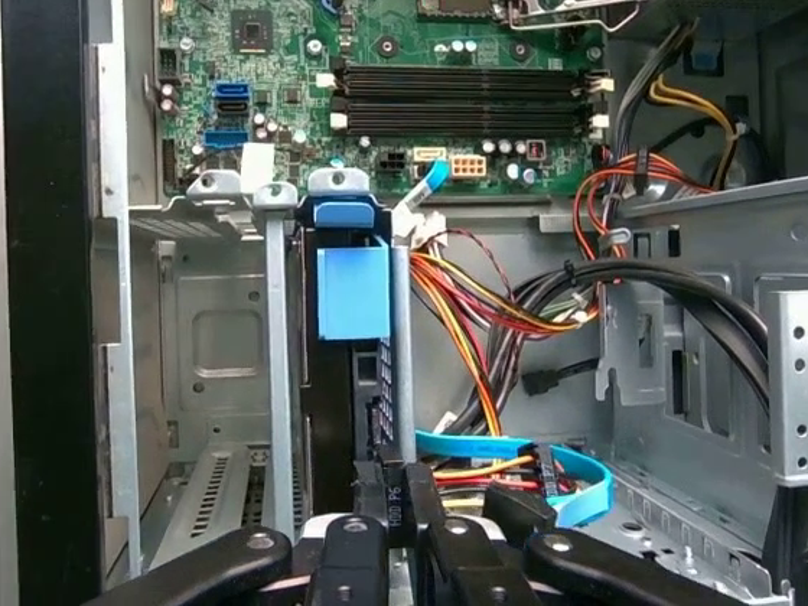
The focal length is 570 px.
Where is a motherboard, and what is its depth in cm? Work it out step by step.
Location: (338, 39)
Edge pixels: (159, 54), (602, 54)
Apparent span = 602 - 159 = 443 px
Physical span ≈ 23.9 cm
Distance from the camera = focal length · physical span / apparent span = 570 · 23.9 / 443 = 30.8 cm
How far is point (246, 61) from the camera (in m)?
0.295
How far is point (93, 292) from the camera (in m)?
0.138
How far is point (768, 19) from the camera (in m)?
0.312
